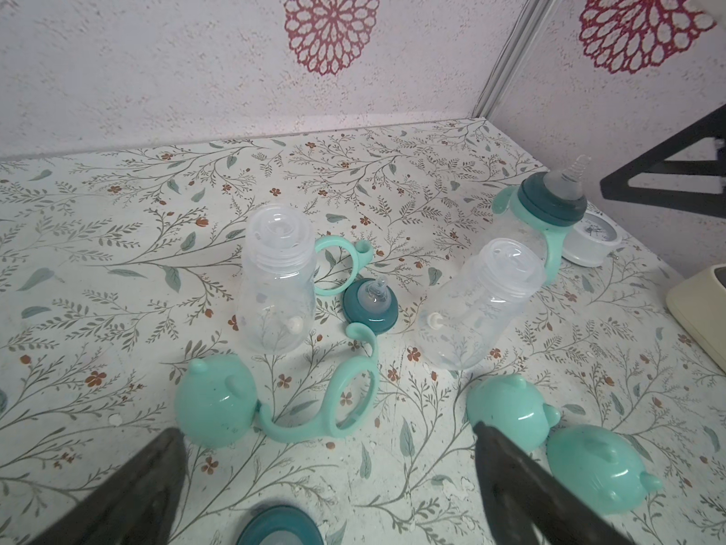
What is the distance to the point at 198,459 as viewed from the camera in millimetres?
235

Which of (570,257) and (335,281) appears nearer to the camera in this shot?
(335,281)

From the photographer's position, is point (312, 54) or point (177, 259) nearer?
point (177, 259)

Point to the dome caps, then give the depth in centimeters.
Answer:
(215, 406), 21.9 centimeters

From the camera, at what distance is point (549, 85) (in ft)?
2.312

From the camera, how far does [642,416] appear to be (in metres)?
0.371

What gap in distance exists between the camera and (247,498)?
23.1cm

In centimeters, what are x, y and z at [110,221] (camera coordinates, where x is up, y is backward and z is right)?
(5.7, -34.1, -30.4)

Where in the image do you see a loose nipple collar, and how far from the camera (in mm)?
(278, 526), 217 mm

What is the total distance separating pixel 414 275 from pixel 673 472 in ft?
1.046

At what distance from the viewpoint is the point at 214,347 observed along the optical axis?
289 millimetres

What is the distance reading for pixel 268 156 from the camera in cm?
48.3

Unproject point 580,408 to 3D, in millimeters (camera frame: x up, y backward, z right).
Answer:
(-139, -358, 237)

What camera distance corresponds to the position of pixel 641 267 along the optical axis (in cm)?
54.1

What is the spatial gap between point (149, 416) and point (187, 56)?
450 mm

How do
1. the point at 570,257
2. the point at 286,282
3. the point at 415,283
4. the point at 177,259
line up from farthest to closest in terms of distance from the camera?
the point at 570,257 → the point at 415,283 → the point at 177,259 → the point at 286,282

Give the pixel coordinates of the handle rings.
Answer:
(348,401)

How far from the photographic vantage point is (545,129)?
28.99 inches

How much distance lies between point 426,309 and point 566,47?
26.60 inches
